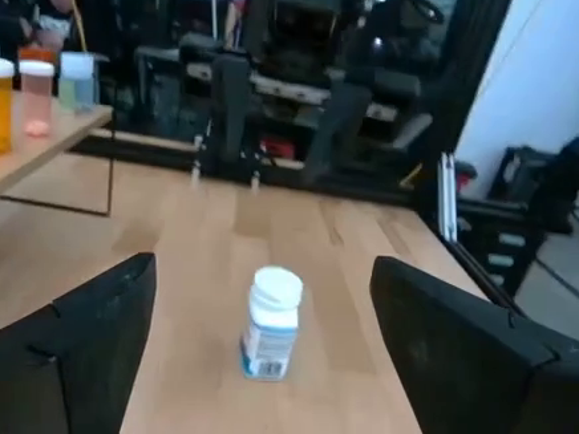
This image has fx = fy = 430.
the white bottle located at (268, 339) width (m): 0.04
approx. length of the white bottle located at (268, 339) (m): 0.09
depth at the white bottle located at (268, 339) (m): 0.34
